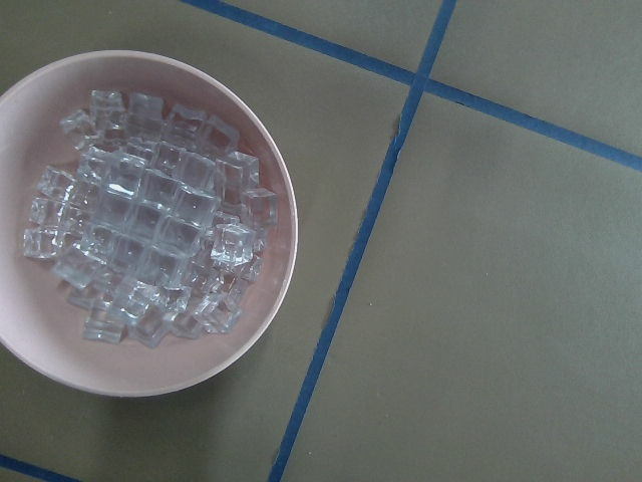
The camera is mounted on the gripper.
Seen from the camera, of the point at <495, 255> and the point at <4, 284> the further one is the point at <495, 255>.
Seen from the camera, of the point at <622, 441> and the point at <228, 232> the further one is the point at <622, 441>.
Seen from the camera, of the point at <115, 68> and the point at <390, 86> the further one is the point at <390, 86>.
